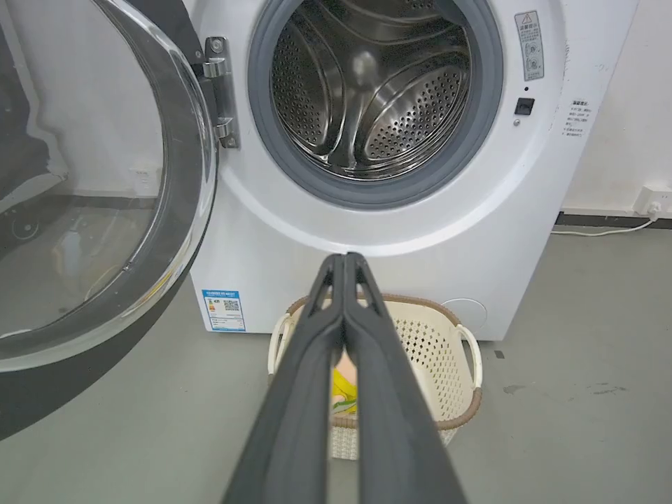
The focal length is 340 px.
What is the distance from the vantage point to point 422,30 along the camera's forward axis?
68.5cm

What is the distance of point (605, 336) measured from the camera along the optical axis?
0.733 metres

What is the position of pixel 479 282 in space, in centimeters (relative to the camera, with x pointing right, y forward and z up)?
(25.2, 59.4, -5.4)

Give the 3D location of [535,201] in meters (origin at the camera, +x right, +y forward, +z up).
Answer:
(0.302, 0.499, 0.077)

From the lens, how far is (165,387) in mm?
639

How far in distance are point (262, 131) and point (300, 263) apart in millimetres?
222

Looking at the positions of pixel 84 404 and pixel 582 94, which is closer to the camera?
pixel 582 94

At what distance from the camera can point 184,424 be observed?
581mm

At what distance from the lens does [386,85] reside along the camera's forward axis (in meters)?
0.761

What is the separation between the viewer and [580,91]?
1.340 ft

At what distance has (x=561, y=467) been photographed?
1.688ft

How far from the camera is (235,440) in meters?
0.557

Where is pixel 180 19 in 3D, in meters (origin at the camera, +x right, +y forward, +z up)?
(-0.160, 0.345, 0.239)

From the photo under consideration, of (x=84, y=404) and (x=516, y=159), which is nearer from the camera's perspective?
(x=516, y=159)

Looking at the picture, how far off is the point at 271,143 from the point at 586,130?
0.435m

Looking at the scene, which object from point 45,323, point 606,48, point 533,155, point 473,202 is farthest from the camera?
point 473,202

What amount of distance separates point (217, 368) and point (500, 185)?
0.601m

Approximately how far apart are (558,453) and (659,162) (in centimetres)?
99.8

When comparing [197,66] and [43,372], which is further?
[197,66]

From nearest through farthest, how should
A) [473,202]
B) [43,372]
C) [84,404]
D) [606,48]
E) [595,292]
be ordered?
[43,372]
[606,48]
[473,202]
[84,404]
[595,292]

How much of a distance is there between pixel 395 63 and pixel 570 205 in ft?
2.562

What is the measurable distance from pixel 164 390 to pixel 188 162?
481 millimetres

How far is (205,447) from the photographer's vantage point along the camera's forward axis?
550mm
